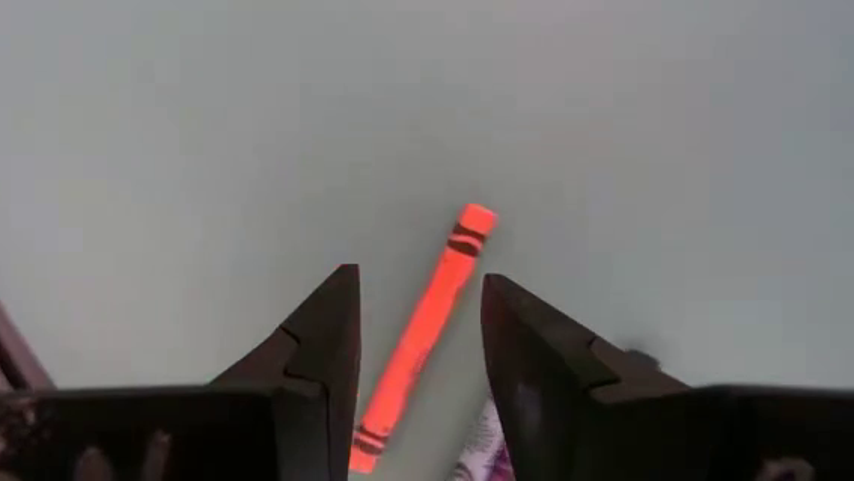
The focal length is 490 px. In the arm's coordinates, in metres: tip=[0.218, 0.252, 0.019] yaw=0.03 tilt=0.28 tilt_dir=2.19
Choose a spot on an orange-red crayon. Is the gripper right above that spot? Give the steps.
Orange-red crayon: at (478, 219)
Going straight down, the gripper lands at: (432, 270)
Offset right in the picture ≈ 0.011 m
Offset up in the picture ≈ 0.015 m
Picture right, in the arm's axes = (cos(yaw), sin(yaw)) = (cos(0.03), sin(0.03)) = (1.000, 0.030)
Picture up, in the arm's axes = (-sin(yaw), cos(yaw)) = (-0.030, 1.000)
Move = offset right × picture right + offset up × picture up = 0.011 × (1.000, 0.030) + 0.015 × (-0.030, 1.000) = (0.011, 0.015) m
New position = tip + move = (0.218, 0.252) + (0.011, 0.015) = (0.229, 0.267) m
Distance to move = √(0.011² + 0.015²) = 0.019 m
Lined up (within 0.02 m)? 0.019 < 0.02, so yes
